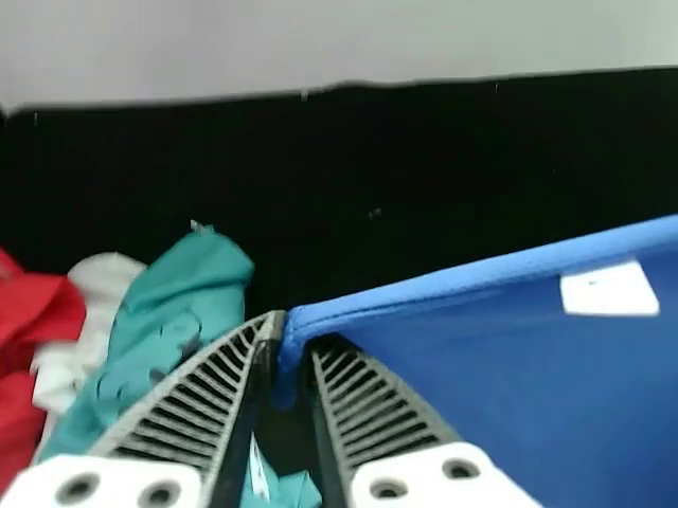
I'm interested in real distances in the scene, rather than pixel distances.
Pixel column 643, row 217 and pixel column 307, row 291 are 25.8 centimeters apart.
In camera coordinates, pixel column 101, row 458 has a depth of 7.5 centimeters.
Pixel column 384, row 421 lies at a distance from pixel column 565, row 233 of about 32.4 centimeters.
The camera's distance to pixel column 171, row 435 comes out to 8.5 centimeters.
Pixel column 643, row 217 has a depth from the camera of 34.7 centimeters.
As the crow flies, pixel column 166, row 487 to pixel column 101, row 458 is 1.3 centimeters.
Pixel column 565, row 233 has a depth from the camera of 36.2 centimeters.
